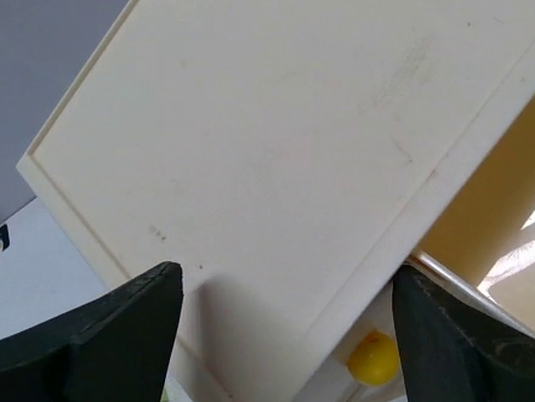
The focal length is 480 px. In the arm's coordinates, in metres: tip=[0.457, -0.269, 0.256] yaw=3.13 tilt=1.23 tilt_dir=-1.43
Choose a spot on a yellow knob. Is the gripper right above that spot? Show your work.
Yellow knob: at (374, 362)
Where the gripper would land: (284, 274)
Offset right in the picture ≈ 0.018 m
Offset up in the picture ≈ -0.026 m
Picture right, in the arm's axes = (cos(yaw), sin(yaw)) = (cos(3.13), sin(3.13)) = (-1.000, 0.012)
Picture up, in the arm's axes = (-sin(yaw), cos(yaw)) = (-0.012, -1.000)
Move = offset right × picture right + offset up × picture up = 0.018 × (-1.000, 0.012) + (-0.026) × (-0.012, -1.000) = (-0.018, 0.026) m
Target = tip + move = (0.457, -0.269) + (-0.018, 0.026) = (0.439, -0.243) m
Length of the move = √((-0.018)² + 0.026²) = 0.032 m
Lined up (within 0.02 m)? 0.032 ≥ 0.02, so no
